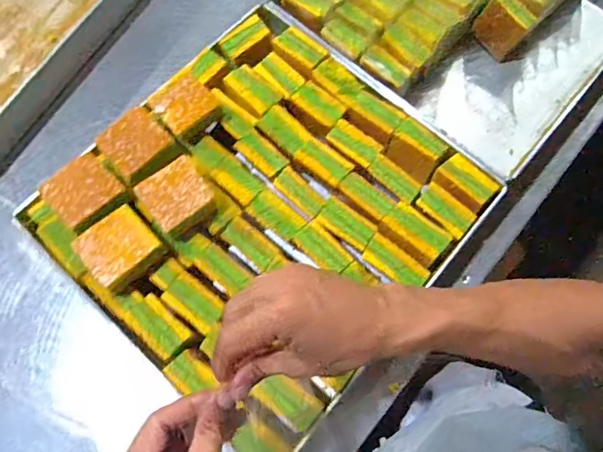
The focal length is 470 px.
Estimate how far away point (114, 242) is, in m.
0.533
